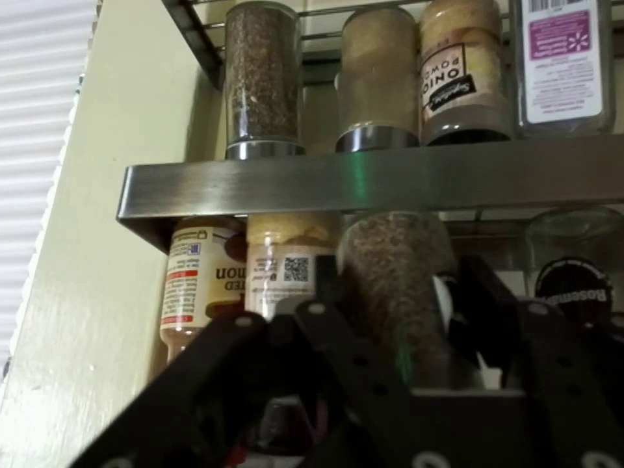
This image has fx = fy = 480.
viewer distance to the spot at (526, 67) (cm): 22.4
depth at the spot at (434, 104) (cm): 23.8
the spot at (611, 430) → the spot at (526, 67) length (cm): 19.2
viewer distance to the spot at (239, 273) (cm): 22.0
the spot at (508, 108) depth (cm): 23.1
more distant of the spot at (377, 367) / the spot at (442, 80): spot at (442, 80)
